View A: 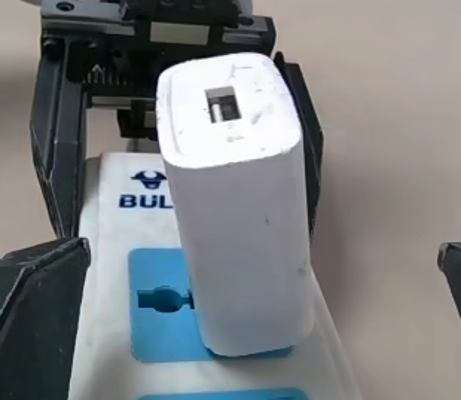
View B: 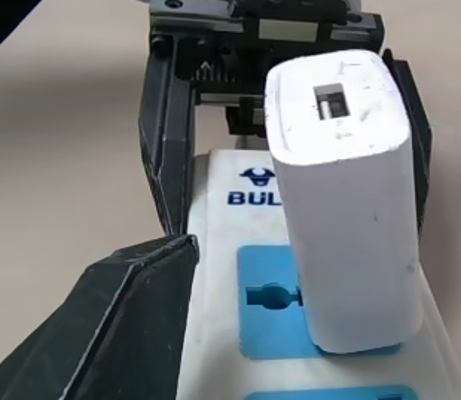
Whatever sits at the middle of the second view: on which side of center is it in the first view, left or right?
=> left
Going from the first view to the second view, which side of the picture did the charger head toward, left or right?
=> right
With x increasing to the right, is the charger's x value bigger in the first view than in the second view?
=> no
